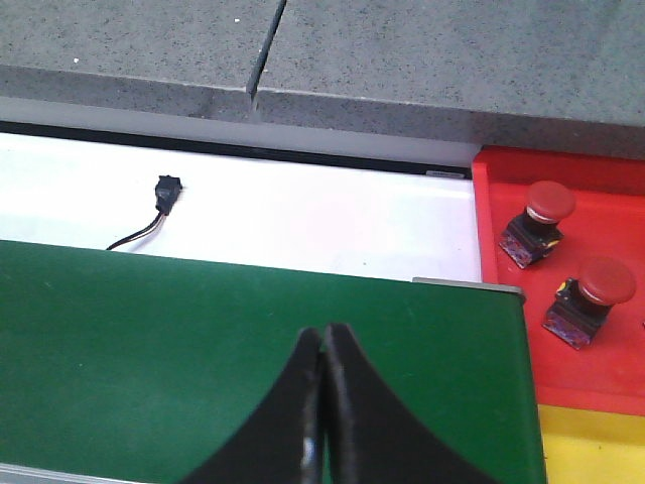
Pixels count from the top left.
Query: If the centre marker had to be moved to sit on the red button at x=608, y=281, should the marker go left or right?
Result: Right
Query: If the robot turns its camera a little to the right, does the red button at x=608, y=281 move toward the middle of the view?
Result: Yes
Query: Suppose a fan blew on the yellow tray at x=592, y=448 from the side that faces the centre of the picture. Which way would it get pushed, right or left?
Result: Right
